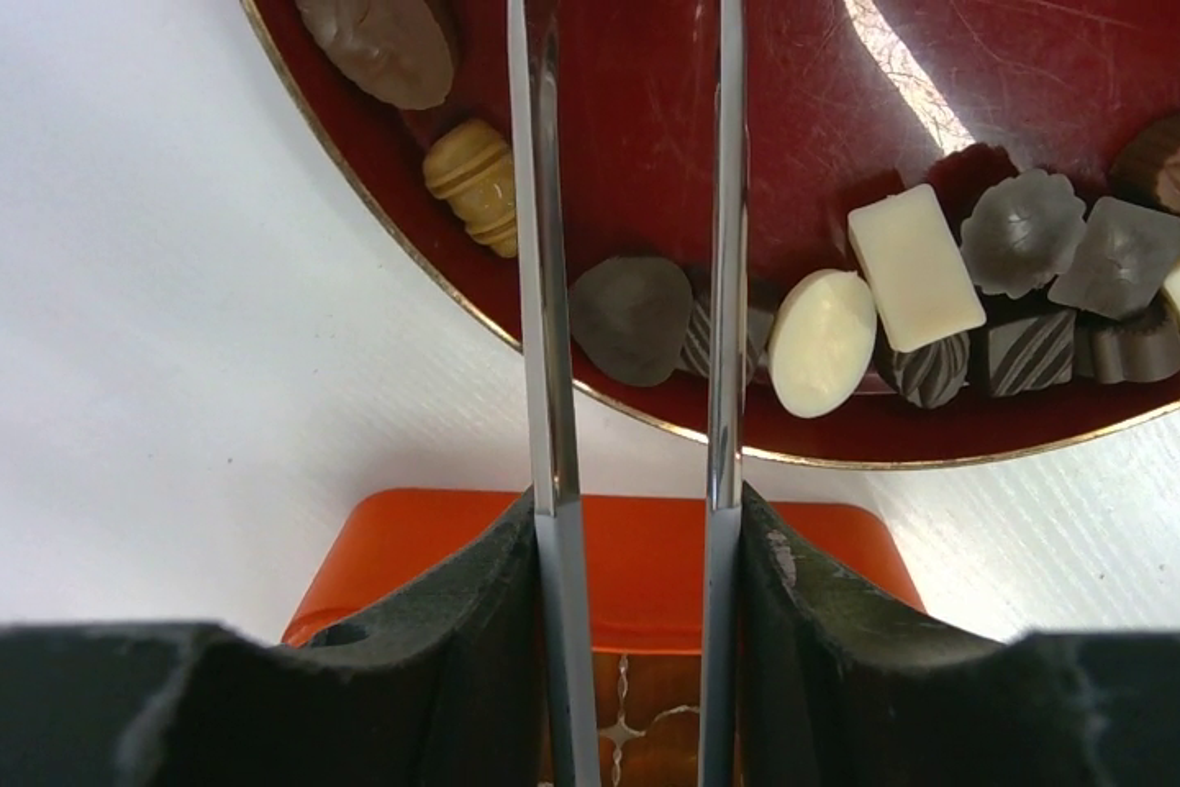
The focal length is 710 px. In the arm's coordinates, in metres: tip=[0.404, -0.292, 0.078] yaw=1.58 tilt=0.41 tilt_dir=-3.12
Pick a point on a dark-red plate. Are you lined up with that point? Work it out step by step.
Dark-red plate: pixel (897, 82)
Where the gripper would land: (642, 404)
Error right in the image ≈ 0.061 m
Error up in the image ≈ 0.075 m
Image right, in the arm's axes = (cos(yaw), sin(yaw)) = (cos(1.58), sin(1.58)) = (-0.009, 1.000)
Image up, in the arm's axes = (-sin(yaw), cos(yaw)) = (-1.000, -0.009)
Move = error right × image right + error up × image up = 0.061 × (-0.009, 1.000) + 0.075 × (-1.000, -0.009) = (-0.076, 0.060) m
Goal = tip + move = (0.404, -0.292) + (-0.076, 0.060) = (0.328, -0.232) m
Length of the move = √((-0.076)² + 0.060²) = 0.097 m
Lined up (within 0.02 m)? 0.097 ≥ 0.02, so no
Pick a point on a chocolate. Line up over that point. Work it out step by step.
Chocolate: pixel (385, 40)
Where the gripper would land: (642, 404)
Error right in the image ≈ -0.053 m
Error up in the image ≈ 0.084 m
Image right, in the arm's axes = (cos(yaw), sin(yaw)) = (cos(1.58), sin(1.58)) = (-0.009, 1.000)
Image up, in the arm's axes = (-sin(yaw), cos(yaw)) = (-1.000, -0.009)
Move = error right × image right + error up × image up = -0.053 × (-0.009, 1.000) + 0.084 × (-1.000, -0.009) = (-0.084, -0.054) m
Goal = tip + move = (0.404, -0.292) + (-0.084, -0.054) = (0.320, -0.346) m
Length of the move = √((-0.084)² + (-0.054)²) = 0.100 m
Lined up to begin with (within 0.02 m)? 0.100 ≥ 0.02, so no
